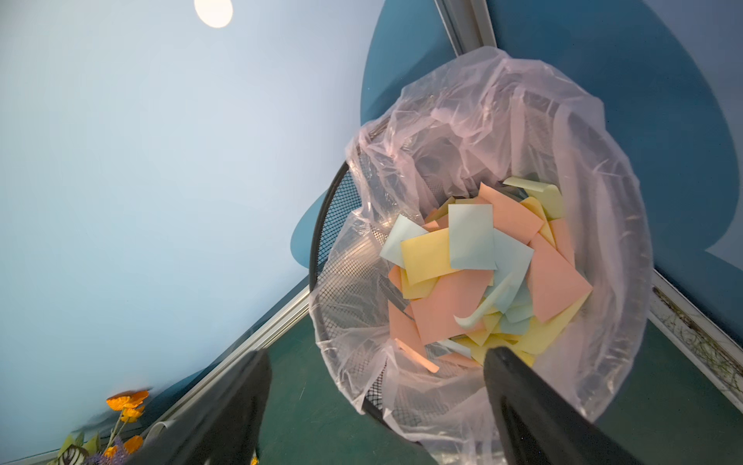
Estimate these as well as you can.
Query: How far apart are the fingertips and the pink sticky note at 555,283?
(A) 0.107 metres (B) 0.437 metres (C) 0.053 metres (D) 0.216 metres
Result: D
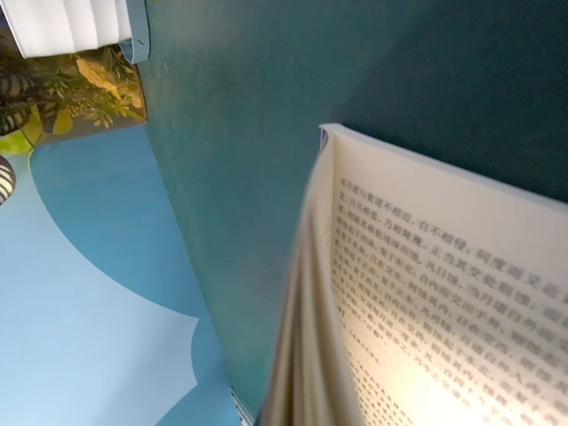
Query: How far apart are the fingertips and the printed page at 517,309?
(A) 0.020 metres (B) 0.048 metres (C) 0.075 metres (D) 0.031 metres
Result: C
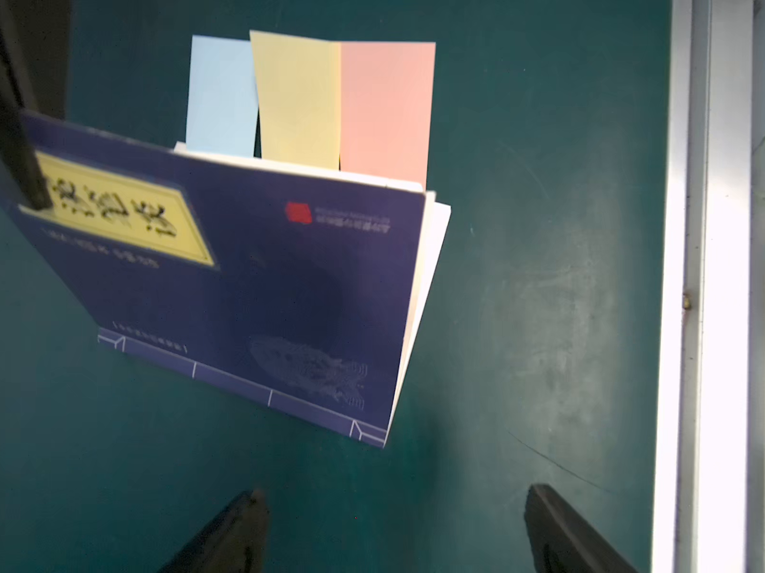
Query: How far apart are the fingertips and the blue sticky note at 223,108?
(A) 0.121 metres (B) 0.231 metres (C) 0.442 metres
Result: B
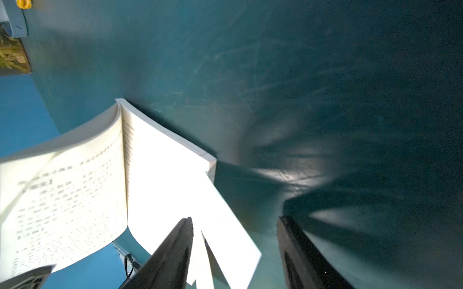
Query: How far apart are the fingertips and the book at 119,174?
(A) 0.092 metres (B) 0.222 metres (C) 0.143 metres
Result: C
